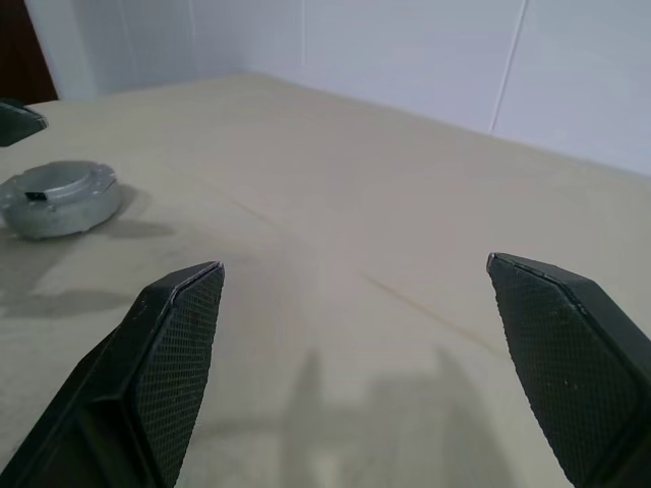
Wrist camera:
> Measure the straight-line distance from point (180, 448) to point (67, 169). (Unit: inches)
13.8 in
> Measure how far point (551, 332) and point (64, 253) are from each other. (Unit: inches)
14.1 in
> Depth to point (551, 332), please. (Unit: inches)
3.0 in
> How far is point (45, 249) to point (57, 219)? (Unit: inches)
1.2 in
> How far back from the lens is point (57, 219)? (Unit: inches)
12.6 in
